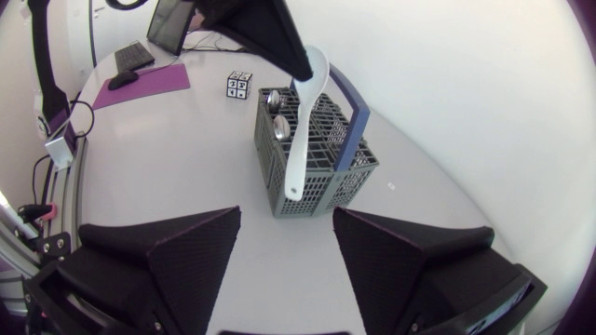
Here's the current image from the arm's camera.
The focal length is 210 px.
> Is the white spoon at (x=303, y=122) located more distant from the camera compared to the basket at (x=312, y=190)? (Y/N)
N
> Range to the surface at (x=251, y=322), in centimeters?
about 20.6 centimeters
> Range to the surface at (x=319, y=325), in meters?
about 0.216 meters
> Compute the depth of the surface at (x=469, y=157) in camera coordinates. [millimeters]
about 471 millimeters
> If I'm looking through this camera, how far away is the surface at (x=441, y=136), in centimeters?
about 54.0 centimeters
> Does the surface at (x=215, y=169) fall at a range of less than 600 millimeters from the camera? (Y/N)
Y
